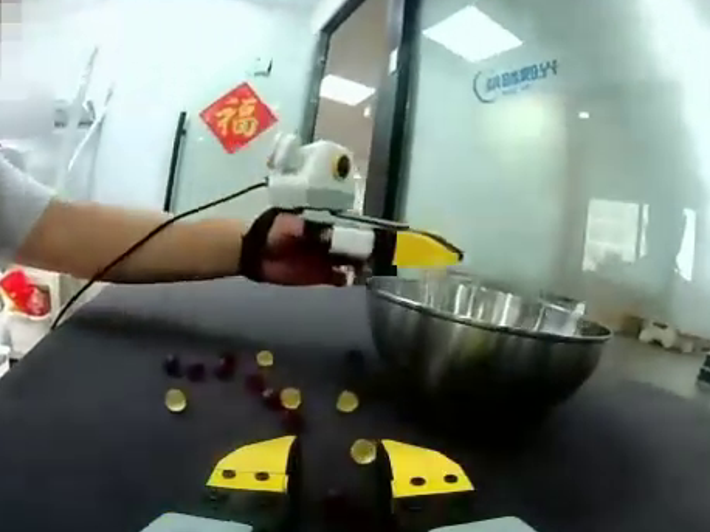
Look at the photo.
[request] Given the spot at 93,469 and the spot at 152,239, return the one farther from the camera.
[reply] The spot at 152,239
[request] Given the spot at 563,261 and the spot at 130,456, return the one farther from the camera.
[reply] The spot at 563,261
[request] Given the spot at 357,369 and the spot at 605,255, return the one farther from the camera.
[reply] The spot at 605,255
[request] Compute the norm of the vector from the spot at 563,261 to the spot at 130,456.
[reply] 64.2 cm
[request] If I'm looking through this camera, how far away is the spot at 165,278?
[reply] 30.8 cm
